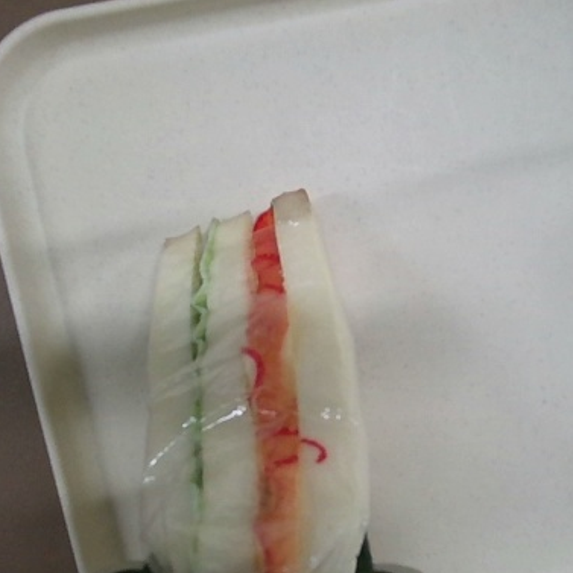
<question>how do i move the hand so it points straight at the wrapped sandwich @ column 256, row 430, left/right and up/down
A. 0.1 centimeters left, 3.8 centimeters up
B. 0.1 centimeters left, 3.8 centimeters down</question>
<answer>A.</answer>
